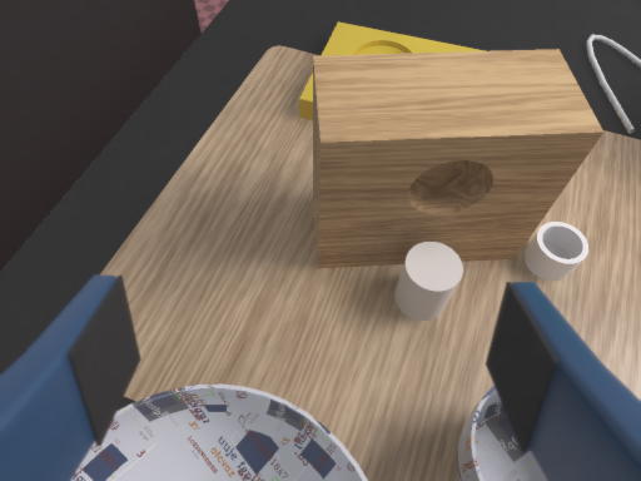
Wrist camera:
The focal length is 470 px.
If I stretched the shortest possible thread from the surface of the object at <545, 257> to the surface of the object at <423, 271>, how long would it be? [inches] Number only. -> 2.3
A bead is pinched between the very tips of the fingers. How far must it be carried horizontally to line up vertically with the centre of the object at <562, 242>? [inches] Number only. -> 7.6
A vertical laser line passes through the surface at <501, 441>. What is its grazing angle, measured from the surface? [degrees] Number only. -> 90
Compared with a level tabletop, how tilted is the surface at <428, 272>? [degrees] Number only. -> 0
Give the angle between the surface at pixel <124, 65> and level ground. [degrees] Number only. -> 90
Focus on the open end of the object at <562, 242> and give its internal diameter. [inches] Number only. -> 1.0
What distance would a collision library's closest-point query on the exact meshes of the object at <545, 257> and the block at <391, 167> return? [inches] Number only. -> 0.2
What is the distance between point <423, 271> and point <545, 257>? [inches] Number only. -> 3.4
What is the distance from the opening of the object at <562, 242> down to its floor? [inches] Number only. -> 0.7
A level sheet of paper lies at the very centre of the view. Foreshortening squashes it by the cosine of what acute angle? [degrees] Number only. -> 33
